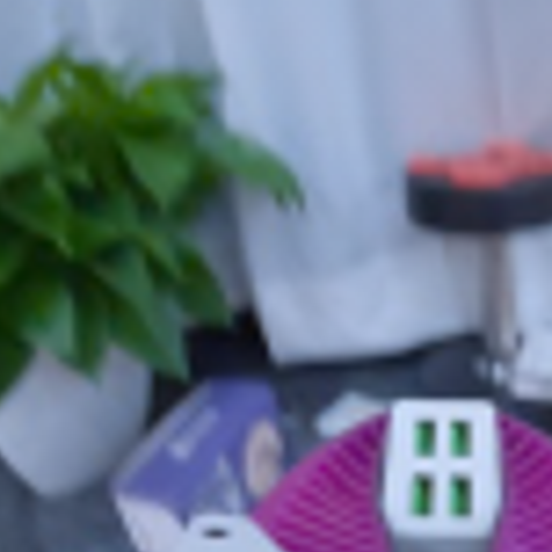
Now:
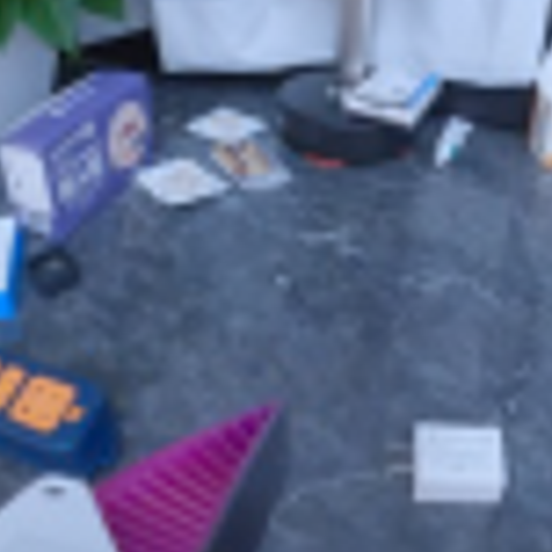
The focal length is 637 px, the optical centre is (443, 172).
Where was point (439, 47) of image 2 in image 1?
out of view
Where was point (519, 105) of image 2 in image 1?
out of view
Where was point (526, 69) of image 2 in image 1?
out of view
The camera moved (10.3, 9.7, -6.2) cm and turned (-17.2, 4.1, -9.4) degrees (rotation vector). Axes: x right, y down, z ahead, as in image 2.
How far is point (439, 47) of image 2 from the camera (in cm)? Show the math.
In image 1: out of view, so can't triangulate
Depth by eye: about 74.5 cm
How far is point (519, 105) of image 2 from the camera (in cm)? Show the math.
In image 1: out of view, so can't triangulate
Depth by eye: about 77.1 cm
